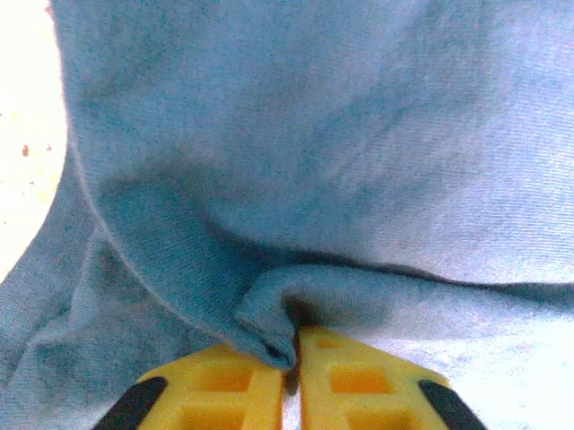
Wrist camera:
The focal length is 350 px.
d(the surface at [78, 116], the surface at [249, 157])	3.3 centimetres.
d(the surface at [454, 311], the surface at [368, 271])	2.5 centimetres.
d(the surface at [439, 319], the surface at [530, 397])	5.3 centimetres.
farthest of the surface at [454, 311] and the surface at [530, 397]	The surface at [530, 397].
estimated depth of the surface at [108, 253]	7.9 centimetres.
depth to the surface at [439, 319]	8.6 centimetres.
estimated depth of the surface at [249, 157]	7.4 centimetres.
